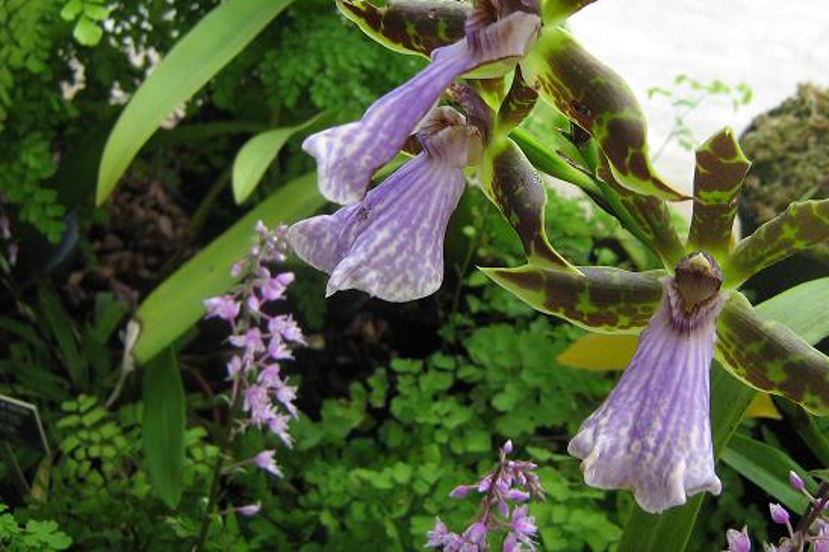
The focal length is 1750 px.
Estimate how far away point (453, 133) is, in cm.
33.4
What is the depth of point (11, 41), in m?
0.470
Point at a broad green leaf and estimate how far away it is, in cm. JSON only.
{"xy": [185, 76], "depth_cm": 47.2}
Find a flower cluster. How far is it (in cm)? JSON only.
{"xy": [259, 341], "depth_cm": 40.7}
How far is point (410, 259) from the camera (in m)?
0.323
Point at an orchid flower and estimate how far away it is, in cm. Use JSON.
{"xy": [689, 331], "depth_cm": 32.7}
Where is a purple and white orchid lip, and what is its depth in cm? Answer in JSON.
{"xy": [660, 409], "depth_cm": 31.5}
